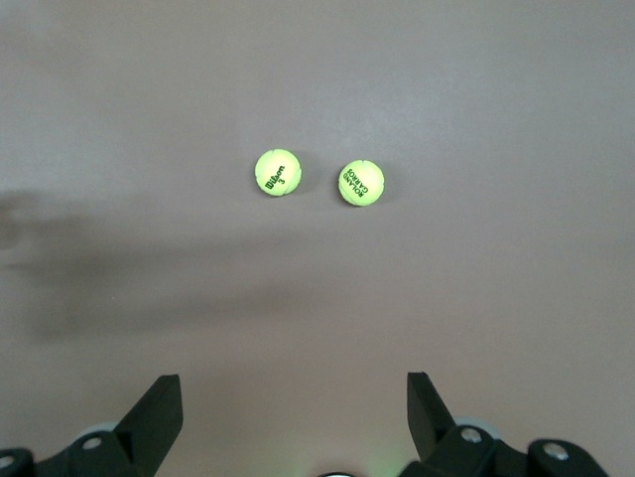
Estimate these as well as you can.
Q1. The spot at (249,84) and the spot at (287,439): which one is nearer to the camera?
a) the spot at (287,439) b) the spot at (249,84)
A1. b

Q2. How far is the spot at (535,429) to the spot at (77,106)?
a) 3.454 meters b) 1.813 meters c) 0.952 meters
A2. c

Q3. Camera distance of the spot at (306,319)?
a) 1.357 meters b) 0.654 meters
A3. b

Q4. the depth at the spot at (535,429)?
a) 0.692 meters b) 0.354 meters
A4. a

